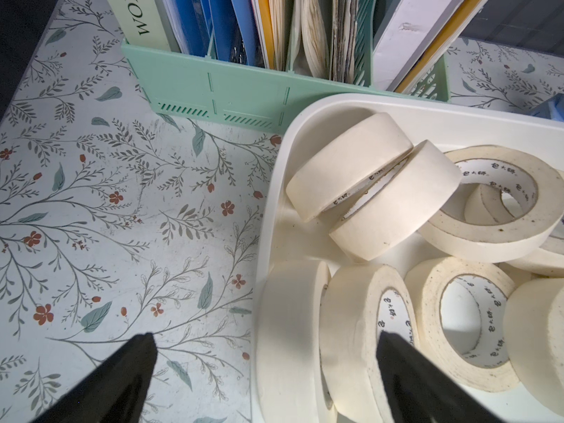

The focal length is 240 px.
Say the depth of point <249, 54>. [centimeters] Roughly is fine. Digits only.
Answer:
24
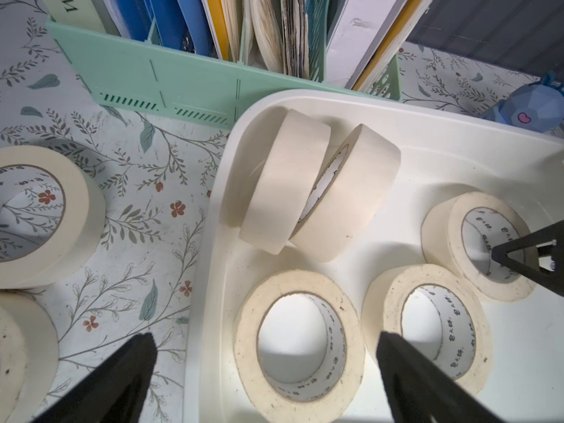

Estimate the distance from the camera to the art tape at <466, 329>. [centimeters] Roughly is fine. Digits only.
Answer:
25
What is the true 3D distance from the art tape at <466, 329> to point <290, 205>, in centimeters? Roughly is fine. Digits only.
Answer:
23
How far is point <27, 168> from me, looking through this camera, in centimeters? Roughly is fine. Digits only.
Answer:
19
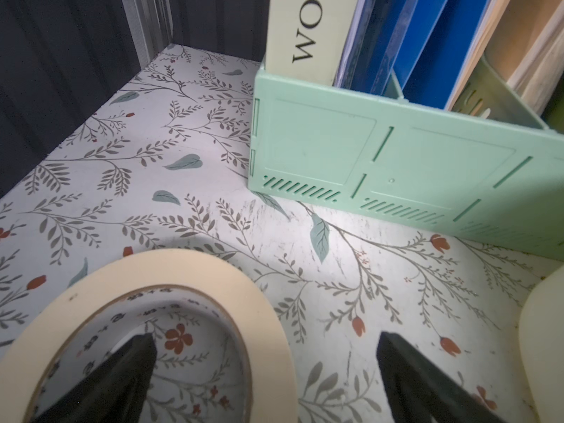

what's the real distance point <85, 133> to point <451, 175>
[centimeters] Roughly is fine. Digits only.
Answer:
30
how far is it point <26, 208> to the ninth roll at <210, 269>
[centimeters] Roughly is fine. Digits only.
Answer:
15
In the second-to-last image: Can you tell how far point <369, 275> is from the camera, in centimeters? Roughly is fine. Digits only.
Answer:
28
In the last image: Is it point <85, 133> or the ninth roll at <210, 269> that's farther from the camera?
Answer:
point <85, 133>
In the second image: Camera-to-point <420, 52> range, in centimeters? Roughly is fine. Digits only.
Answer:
41
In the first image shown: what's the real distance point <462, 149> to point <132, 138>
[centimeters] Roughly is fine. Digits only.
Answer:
38
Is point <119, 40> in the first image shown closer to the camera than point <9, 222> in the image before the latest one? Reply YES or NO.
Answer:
NO
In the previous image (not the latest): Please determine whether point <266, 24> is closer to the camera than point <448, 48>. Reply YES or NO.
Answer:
YES
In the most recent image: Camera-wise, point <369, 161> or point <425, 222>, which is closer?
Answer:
point <369, 161>
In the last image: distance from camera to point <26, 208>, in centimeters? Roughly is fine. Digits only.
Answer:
15
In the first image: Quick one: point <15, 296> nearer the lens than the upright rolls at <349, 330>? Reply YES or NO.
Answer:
NO
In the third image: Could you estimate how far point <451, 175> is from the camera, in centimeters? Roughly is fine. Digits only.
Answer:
16
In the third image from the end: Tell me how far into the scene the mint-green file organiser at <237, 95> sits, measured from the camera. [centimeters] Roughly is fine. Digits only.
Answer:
25
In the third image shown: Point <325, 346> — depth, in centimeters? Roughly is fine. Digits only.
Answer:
14
